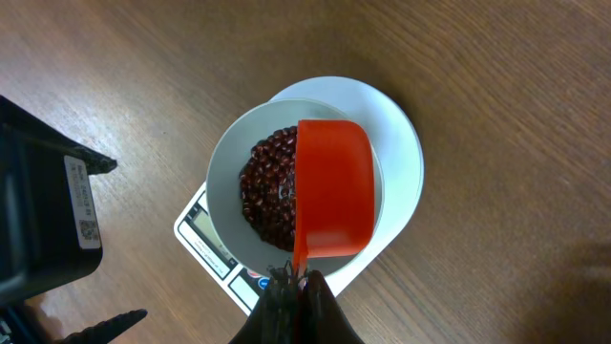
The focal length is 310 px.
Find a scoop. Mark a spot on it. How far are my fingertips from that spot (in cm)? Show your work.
Where the fingertips would meet: at (302, 285), depth ≈ 9.5 cm
Scoop: at (334, 158), depth ≈ 12.5 cm
Ahead = object depth - fingertip depth = 12.5 - 9.5 = 3.0 cm
Right of the fingertips ≈ 1.3 cm
Down from the fingertips ≈ -4.0 cm
Straight-line distance = sqrt(ahead^2 + right^2 + down^2) = sqrt(3.0^2 + 1.3^2 + (-4.0)^2) = 5.2 cm
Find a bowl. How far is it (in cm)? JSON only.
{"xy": [277, 115], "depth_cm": 22.5}
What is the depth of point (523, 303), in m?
0.243
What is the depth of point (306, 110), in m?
0.221
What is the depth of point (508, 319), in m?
0.245
